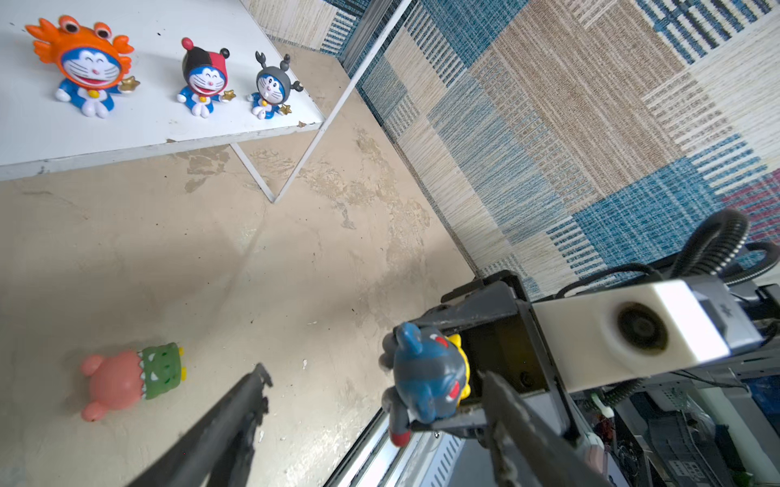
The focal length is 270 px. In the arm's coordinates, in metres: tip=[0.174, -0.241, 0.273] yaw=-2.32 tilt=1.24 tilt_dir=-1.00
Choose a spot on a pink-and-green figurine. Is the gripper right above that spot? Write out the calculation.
Pink-and-green figurine: at (131, 380)
Going straight down, the gripper lands at: (204, 448)
Error right in the image: about -0.077 m
Error up in the image: about 0.037 m
Image right, in the arm's axes = (cos(yaw), sin(yaw)) = (cos(-2.32), sin(-2.32)) = (-0.681, -0.732)
Image up, in the arm's axes = (-sin(yaw), cos(yaw)) = (0.732, -0.681)
Move = error right * image right + error up * image up = -0.077 * (-0.681, -0.732) + 0.037 * (0.732, -0.681) = (0.080, 0.031) m
New position = tip + move = (0.174, -0.241) + (0.080, 0.031) = (0.254, -0.210) m
Length of the move = sqrt(0.080^2 + 0.031^2) = 0.086 m
Lined up (within 0.02 m)? 0.086 >= 0.02, so no
